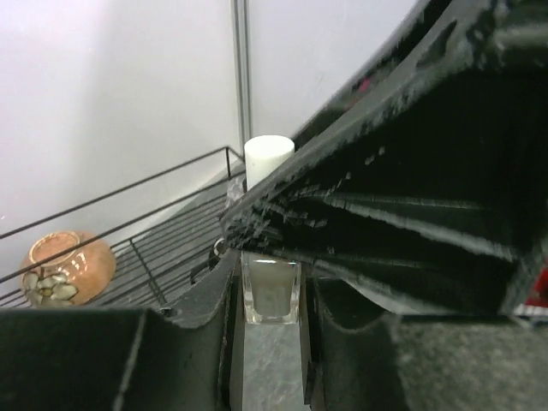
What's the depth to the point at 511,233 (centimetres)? 7.2 cm
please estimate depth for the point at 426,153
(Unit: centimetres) 6.9 cm
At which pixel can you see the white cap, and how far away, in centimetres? 268,159, 9.9 cm
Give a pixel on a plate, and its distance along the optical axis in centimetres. not in view
